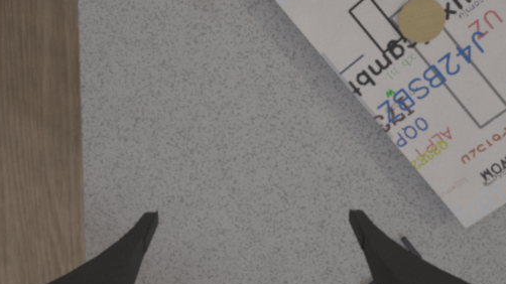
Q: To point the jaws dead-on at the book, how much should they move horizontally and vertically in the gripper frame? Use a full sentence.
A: Relative to where the gripper currently aims, the book lies 12.1 cm right and 4.2 cm up.
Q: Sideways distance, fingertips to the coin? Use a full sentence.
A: The horizontal offset in the image from the tool tip to the coin is 9.4 cm right.
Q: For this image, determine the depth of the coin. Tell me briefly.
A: From the lens, the coin is about 24.3 cm away.
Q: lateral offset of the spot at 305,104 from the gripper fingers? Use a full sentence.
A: The lateral offset of the spot at 305,104 from the gripper fingertips is 3.3 cm right.
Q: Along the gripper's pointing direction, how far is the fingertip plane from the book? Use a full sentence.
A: In the gripper's forward direction, the gap from the tips to the book measures 7.9 cm.
